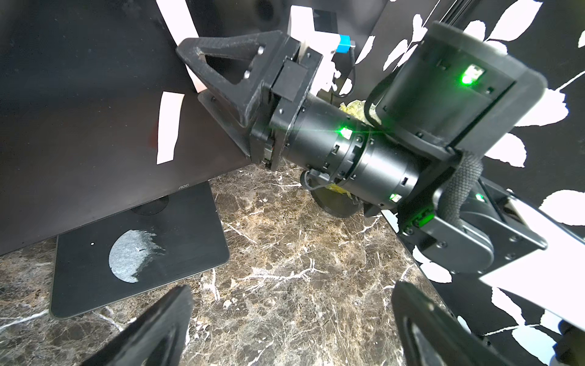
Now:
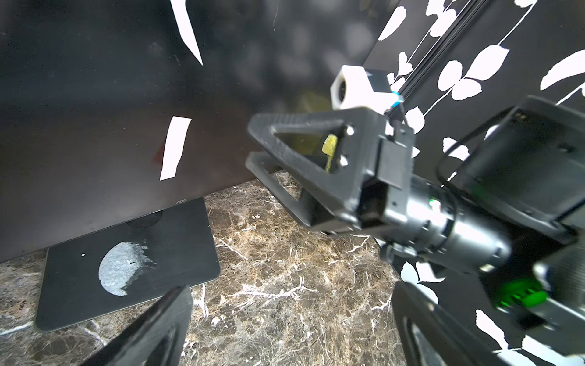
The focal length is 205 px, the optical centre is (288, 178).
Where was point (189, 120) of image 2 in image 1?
[182, 95]
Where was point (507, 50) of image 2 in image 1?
[540, 3]
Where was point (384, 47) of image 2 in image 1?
[396, 9]
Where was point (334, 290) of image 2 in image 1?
[344, 270]
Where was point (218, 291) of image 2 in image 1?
[229, 275]
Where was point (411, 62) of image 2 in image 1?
[426, 26]
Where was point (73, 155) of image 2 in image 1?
[58, 140]
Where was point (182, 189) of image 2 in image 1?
[184, 174]
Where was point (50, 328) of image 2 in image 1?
[66, 315]
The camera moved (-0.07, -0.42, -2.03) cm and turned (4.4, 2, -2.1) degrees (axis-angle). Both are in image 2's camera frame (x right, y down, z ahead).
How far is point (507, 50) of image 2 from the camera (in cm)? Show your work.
In image 1: (540, 3)
Lens distortion: small, but non-square pixels can throw off triangulation
Estimated depth: about 55.9 cm
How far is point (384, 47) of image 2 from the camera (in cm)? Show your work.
In image 1: (396, 9)
Lens distortion: small, but non-square pixels can throw off triangulation
Estimated depth: about 61.3 cm
